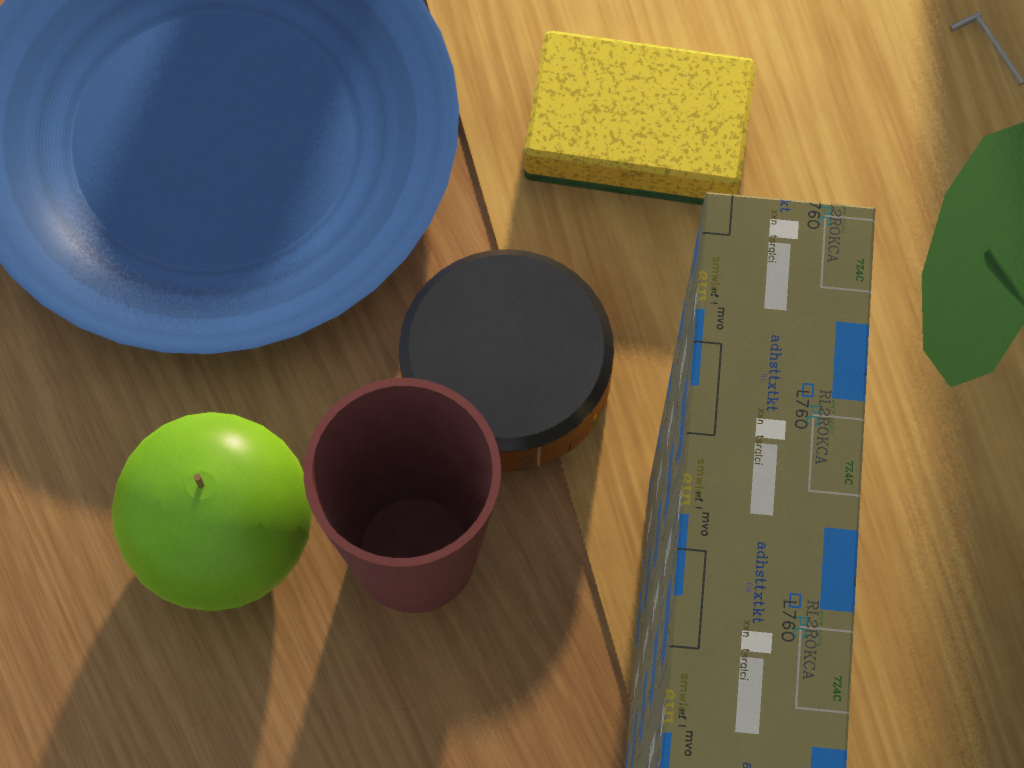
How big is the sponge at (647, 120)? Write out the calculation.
Real size ≈ 8.9 cm
Edge pixels: (532, 104), (746, 134)
Size in the image = √((746 - 532)² + (134 - 104)²) = 216 px
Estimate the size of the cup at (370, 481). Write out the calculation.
Real size ≈ 6.9 cm
Edge pixels: (305, 460), (489, 520)
Size in the image = √((489 - 305)² + (520 - 460)²) = 194 px
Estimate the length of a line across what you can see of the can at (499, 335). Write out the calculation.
Real size ≈ 8.7 cm
Edge pixels: (434, 275), (595, 424)
Size in the image = √((595 - 434)² + (424 - 275)²) = 219 px
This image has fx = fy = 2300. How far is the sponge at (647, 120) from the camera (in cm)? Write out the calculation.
Distance = focal length · real size / size in the image = 2300 · 8.9 / 216 = 94.8 cm
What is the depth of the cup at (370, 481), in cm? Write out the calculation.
Distance = focal length · real size / size in the image = 2300 · 6.9 / 194 = 81.8 cm
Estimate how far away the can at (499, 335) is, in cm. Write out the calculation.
Distance = focal length · real size / size in the image = 2300 · 8.7 / 219 = 91.4 cm
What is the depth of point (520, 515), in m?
0.919
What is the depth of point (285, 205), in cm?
95.9
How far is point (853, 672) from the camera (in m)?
0.895
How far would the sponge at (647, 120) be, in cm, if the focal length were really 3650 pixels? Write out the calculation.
Distance = focal length · real size / size in the image = 3650 · 8.9 / 216 = 150.4 cm
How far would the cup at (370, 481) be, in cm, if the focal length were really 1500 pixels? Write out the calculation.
Distance = focal length · real size / size in the image = 1500 · 6.9 / 194 = 53.4 cm
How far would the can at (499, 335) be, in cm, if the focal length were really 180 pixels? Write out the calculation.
Distance = focal length · real size / size in the image = 180 · 8.7 / 219 = 7.2 cm
